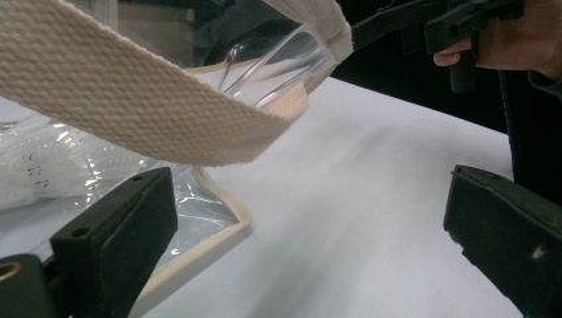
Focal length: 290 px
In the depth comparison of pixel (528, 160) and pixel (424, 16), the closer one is pixel (424, 16).
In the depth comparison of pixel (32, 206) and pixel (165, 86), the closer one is pixel (165, 86).
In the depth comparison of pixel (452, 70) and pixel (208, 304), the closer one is pixel (208, 304).
